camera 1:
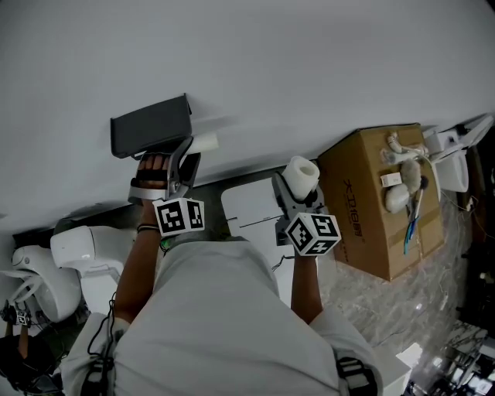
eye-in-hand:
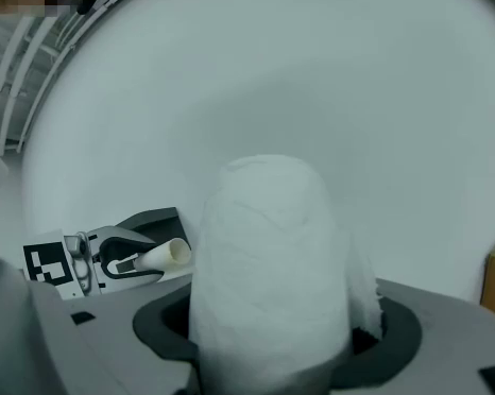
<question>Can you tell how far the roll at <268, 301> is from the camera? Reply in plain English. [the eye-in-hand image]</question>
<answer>Looks like 5.3 centimetres.</answer>
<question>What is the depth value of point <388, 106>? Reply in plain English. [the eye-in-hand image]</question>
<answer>Its depth is about 22.2 centimetres.</answer>
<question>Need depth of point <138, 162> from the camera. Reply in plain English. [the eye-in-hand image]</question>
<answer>Depth: 35.0 centimetres.</answer>
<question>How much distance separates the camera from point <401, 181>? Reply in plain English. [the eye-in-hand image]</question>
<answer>22.5 centimetres.</answer>
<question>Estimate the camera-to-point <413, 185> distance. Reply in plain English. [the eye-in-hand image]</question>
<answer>I'd say 21.8 centimetres.</answer>
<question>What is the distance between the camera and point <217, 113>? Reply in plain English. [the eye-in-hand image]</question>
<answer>Looks like 30.3 centimetres.</answer>
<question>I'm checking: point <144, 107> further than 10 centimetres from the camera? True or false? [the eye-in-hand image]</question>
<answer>True</answer>
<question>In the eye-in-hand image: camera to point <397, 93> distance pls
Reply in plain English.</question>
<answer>Close to 21.3 centimetres.</answer>
